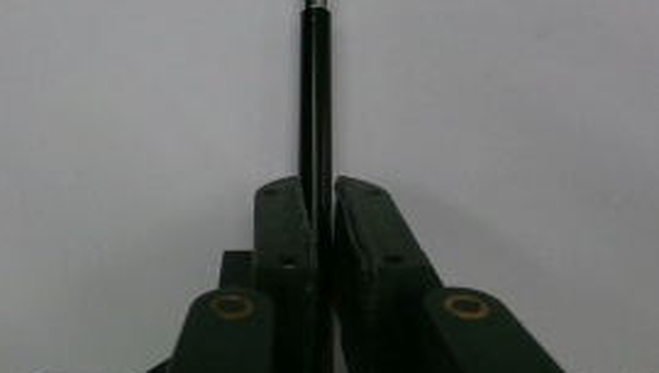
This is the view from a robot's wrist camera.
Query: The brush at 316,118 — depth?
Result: around 11.6 cm
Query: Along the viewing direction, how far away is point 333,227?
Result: around 9.5 cm
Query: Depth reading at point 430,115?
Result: around 12.1 cm
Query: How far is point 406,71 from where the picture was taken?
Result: around 12.5 cm
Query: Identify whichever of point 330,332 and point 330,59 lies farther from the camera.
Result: point 330,59
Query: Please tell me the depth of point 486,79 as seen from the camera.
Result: around 12.5 cm
